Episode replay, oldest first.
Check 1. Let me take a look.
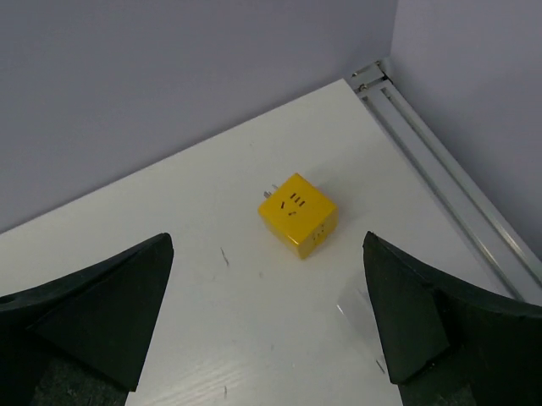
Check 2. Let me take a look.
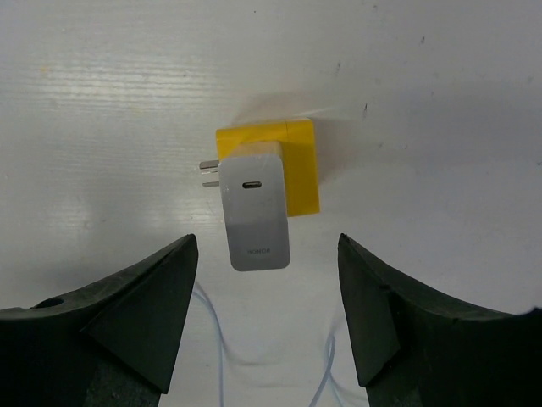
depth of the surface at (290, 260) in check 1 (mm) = 372
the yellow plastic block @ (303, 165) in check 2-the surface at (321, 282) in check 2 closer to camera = yellow plastic block @ (303, 165) in check 2
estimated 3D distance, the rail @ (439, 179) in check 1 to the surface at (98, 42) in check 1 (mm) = 384
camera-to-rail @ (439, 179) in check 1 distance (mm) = 394
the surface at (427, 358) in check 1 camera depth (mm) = 86
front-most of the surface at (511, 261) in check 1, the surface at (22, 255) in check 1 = surface at (511, 261) in check 1
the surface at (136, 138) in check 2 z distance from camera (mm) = 253
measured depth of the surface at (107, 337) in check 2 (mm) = 74
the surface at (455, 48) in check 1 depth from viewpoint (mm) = 343
